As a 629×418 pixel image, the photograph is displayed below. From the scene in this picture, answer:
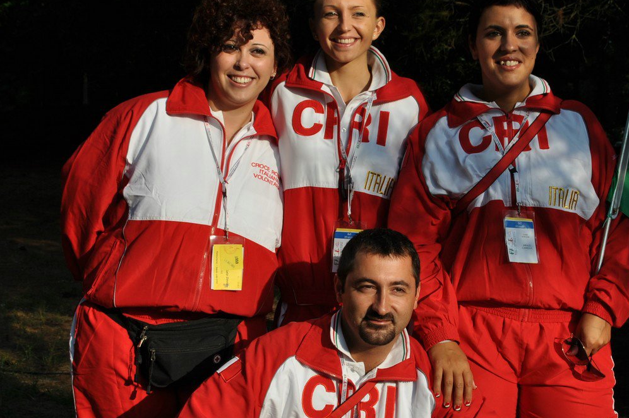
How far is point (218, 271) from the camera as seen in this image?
11.5 feet

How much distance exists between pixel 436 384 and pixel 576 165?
101 centimetres

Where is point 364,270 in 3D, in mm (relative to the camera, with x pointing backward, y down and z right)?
(-3101, 219, 177)

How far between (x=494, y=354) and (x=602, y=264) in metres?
0.56

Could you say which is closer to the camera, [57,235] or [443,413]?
[443,413]

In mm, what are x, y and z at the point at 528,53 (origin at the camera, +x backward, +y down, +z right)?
(-3376, -610, 838)

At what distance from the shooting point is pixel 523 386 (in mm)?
3327

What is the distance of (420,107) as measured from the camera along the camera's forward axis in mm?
3843

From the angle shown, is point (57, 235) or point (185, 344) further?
point (57, 235)

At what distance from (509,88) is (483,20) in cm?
29

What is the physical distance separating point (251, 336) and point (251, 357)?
0.62 meters

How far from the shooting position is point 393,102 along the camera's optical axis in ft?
12.2

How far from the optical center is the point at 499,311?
3300 mm

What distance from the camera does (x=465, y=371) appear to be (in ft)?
10.3

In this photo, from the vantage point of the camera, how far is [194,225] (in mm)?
3507

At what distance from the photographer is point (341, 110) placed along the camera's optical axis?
3.71 metres

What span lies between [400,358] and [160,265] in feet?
3.32

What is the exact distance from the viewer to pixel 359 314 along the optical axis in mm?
3105

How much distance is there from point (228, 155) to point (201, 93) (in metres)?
0.29

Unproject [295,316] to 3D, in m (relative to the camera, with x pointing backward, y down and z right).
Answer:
(-3.76, 0.46, -0.08)

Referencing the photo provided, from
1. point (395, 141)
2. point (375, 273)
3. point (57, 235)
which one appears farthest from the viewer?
point (57, 235)

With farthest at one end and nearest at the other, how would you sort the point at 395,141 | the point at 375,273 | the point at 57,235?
the point at 57,235 → the point at 395,141 → the point at 375,273
